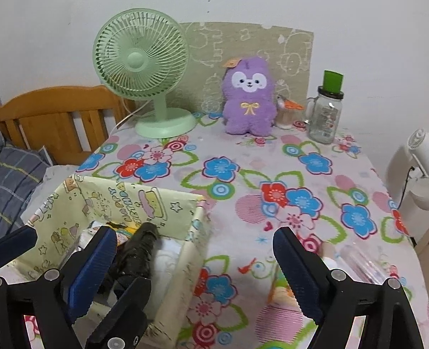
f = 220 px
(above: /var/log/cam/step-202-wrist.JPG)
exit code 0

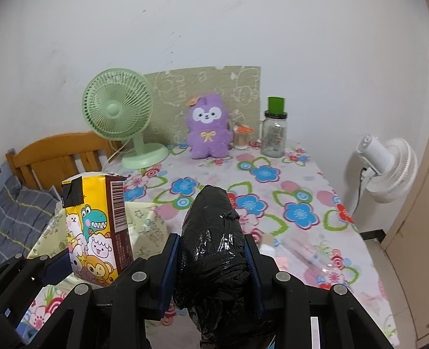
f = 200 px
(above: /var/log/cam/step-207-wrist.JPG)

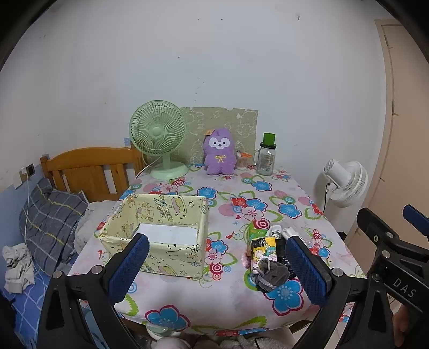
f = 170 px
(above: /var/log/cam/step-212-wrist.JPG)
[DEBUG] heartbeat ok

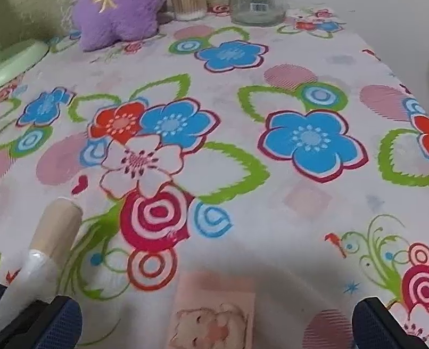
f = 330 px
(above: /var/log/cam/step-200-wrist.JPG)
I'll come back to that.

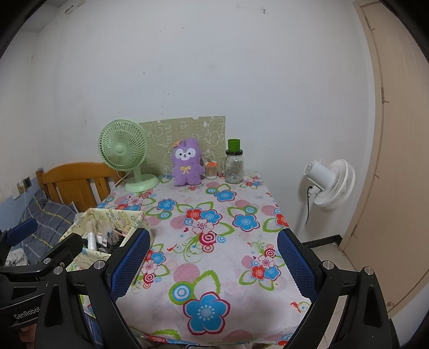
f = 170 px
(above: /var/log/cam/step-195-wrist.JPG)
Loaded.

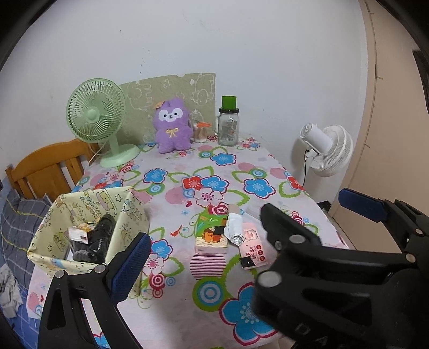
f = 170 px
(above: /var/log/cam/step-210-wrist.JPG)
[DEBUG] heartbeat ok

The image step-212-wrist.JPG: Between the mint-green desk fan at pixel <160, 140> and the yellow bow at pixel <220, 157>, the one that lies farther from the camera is the yellow bow.
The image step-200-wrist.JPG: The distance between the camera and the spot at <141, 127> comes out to 10.7 inches.
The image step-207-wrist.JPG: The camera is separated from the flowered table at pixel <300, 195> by 17.0 inches.
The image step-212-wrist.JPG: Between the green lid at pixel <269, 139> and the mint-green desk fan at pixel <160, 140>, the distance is 17.2 inches.
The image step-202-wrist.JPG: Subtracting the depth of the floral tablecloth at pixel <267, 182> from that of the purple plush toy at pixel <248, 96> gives 4.2 inches.
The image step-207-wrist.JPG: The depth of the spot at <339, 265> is 10.2 inches.
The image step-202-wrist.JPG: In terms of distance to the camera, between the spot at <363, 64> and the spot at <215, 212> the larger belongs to the spot at <363, 64>.
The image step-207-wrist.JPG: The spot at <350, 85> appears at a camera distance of 22.7 inches.
